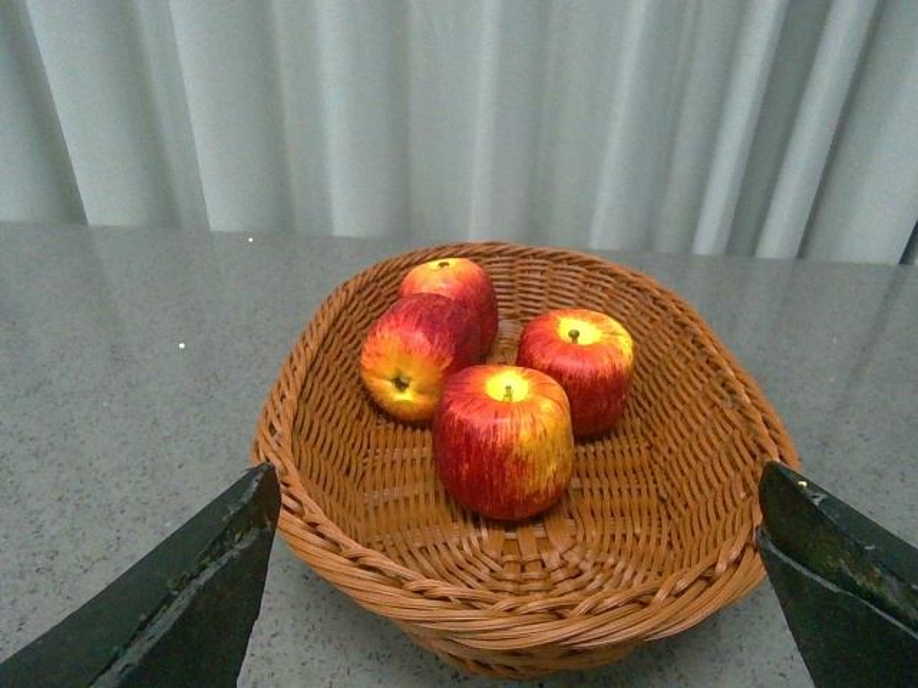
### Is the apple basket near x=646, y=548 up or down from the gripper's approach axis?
To aim directly at the apple basket near x=646, y=548, the end effector must shift, in its own frame, down.

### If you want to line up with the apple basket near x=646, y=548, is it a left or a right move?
I'd say right.

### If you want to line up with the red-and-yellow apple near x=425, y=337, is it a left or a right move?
I'd say left.

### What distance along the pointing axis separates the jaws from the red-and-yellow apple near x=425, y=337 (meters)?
The red-and-yellow apple near x=425, y=337: 0.194 meters.

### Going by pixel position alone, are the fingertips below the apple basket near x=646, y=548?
No.

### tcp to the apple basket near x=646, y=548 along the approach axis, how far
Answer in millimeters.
About 104 millimeters.

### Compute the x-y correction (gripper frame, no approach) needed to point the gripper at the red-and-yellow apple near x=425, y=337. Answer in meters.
You'd move 0.026 meters to the left and 0.078 meters down.

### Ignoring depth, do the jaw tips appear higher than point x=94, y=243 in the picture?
No.

